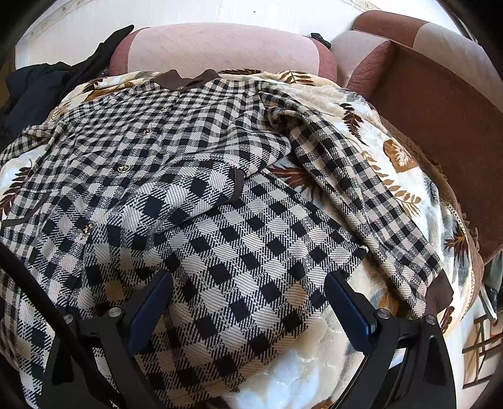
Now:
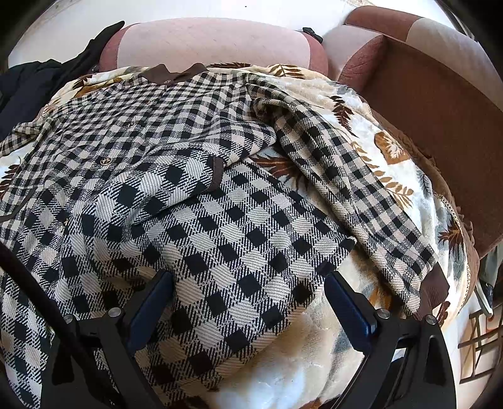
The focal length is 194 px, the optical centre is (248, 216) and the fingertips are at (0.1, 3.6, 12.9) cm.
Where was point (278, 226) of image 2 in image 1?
[296, 236]
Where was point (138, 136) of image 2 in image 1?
[154, 143]
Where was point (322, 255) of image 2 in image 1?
[337, 264]
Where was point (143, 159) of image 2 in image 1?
[166, 170]
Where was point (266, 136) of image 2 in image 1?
[282, 146]
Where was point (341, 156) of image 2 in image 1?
[353, 167]
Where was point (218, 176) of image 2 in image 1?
[240, 188]
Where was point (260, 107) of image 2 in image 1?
[275, 117]
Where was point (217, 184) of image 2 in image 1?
[237, 195]
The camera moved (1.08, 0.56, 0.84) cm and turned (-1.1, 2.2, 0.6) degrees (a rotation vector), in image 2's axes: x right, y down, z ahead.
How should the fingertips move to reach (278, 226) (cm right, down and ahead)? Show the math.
Same point in image 1: (296, 236)
Lens distortion: too large to triangulate
Depth by eye ≈ 15.6 cm
Right of the camera = (x - centre x) · depth / focal length = (278 - 248) · 15.6 / 194 = 2.4 cm
Down from the camera = (y - centre y) · depth / focal length = (226 - 216) · 15.6 / 194 = 0.8 cm
From the fingertips = (right, down, depth) - fingertips = (2.4, 0.8, 15.6) - (0.1, 3.6, 12.9) = (2.3, -2.8, 2.7) cm
Would the fingertips close on that exact spot? no
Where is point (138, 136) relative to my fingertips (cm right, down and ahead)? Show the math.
Same point in image 1: (154, 143)
Lens distortion: too large to triangulate
Depth by eye ≈ 20.9 cm
Right of the camera ≈ -14.5 cm
Down from the camera ≈ -10.6 cm
From the fingertips = (right, down, depth) - fingertips = (-14.5, -10.6, 20.9) - (0.1, 3.6, 12.9) = (-14.6, -14.2, 8.0) cm
Would the fingertips close on that exact spot? no
